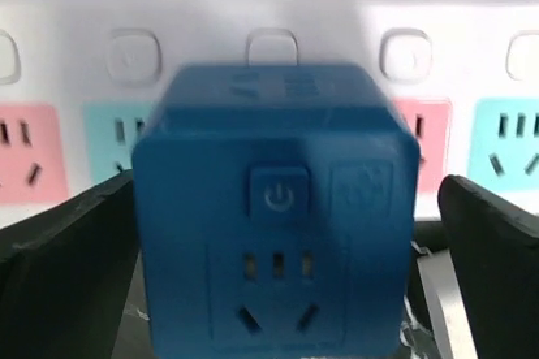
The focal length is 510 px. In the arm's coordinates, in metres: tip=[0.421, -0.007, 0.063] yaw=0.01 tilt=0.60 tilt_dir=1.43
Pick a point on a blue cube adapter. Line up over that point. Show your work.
Blue cube adapter: pixel (280, 210)
Spot straight below the gripper: (294, 187)
Offset right in the image: about -0.007 m
Offset up in the image: about 0.013 m, after correcting for the viewing angle (in raw pixels, the point is below the landing spot)
Image right, in the arm's axes = (cos(yaw), sin(yaw)) = (cos(0.01), sin(0.01)) = (1.000, 0.010)
Image up, in the arm's axes = (-sin(yaw), cos(yaw)) = (-0.010, 1.000)
Move = offset right * image right + offset up * image up = -0.007 * (1.000, 0.010) + 0.013 * (-0.010, 1.000) = (-0.007, 0.013) m
Goal = tip + move = (0.421, -0.007) + (-0.007, 0.013) = (0.414, 0.006) m
Distance to move = sqrt((-0.007)^2 + 0.013^2) = 0.015 m
Lined up before the move (within 0.02 m)? 0.015 < 0.02, so yes
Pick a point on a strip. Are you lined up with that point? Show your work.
Strip: pixel (275, 20)
Spot straight below the gripper: (294, 187)
Offset right in the image: about -0.005 m
Offset up in the image: about 0.047 m
Image right, in the arm's axes = (cos(yaw), sin(yaw)) = (cos(0.01), sin(0.01)) = (1.000, 0.010)
Image up, in the arm's axes = (-sin(yaw), cos(yaw)) = (-0.010, 1.000)
Move = offset right * image right + offset up * image up = -0.005 * (1.000, 0.010) + 0.047 * (-0.010, 1.000) = (-0.005, 0.047) m
Goal = tip + move = (0.421, -0.007) + (-0.005, 0.047) = (0.416, 0.040) m
Distance to move = sqrt((-0.005)^2 + 0.047^2) = 0.047 m
Lined up (within 0.02 m)? 0.047 >= 0.02, so no
